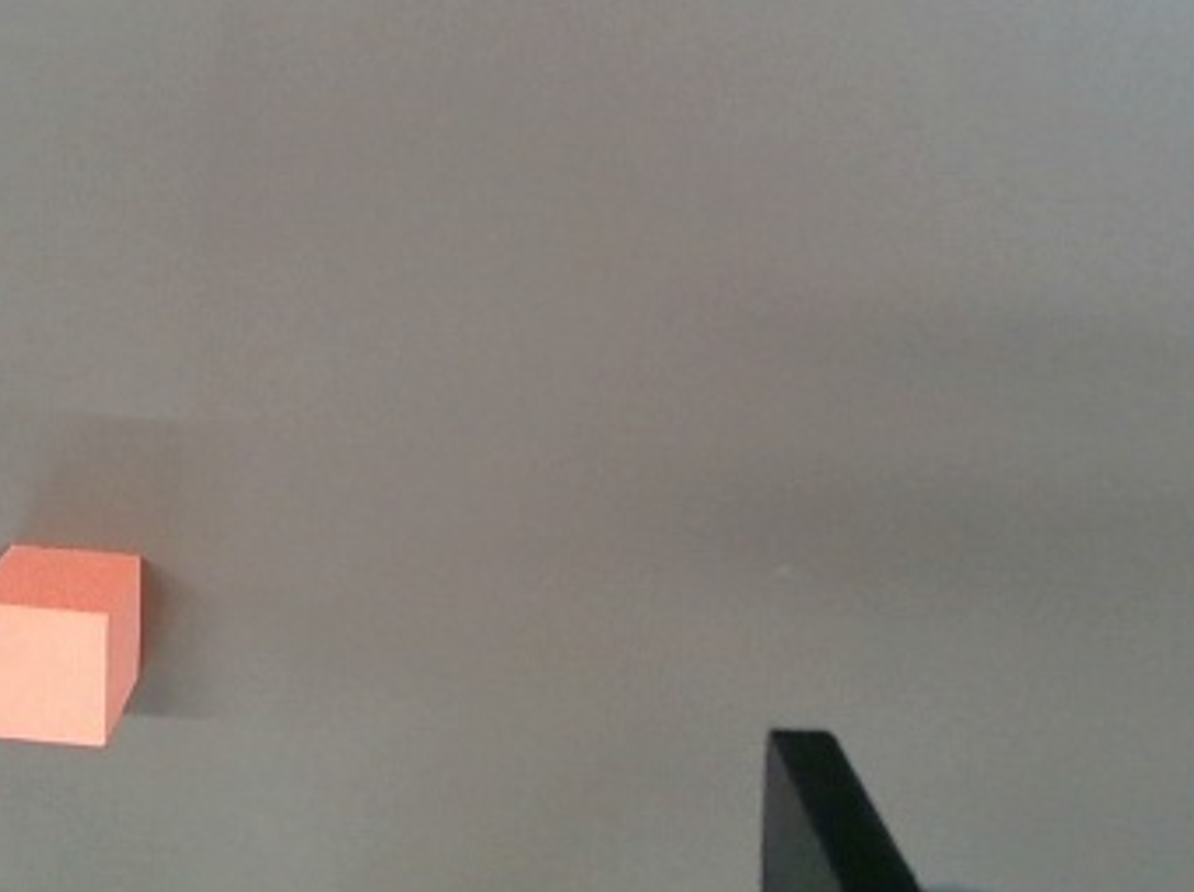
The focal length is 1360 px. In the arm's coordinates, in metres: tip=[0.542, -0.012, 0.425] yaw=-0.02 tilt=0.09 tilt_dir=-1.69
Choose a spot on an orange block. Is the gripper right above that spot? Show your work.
Orange block: pixel (57, 648)
Where the gripper would land: (440, 197)
Error right in the image ≈ -0.162 m
Error up in the image ≈ -0.179 m
Image right, in the arm's axes = (cos(yaw), sin(yaw)) = (cos(-0.02), sin(-0.02)) = (1.000, -0.020)
Image up, in the arm's axes = (-sin(yaw), cos(yaw)) = (0.020, 1.000)
Move = error right · image right + error up · image up = -0.162 · (1.000, -0.020) + (-0.179) · (0.020, 1.000) = (-0.166, -0.176) m
New position = tip + move = (0.542, -0.012) + (-0.166, -0.176) = (0.376, -0.188) m
Distance to move = √((-0.166)² + (-0.176)²) = 0.242 m
Lined up (within 0.02 m)? 0.242 ≥ 0.02, so no
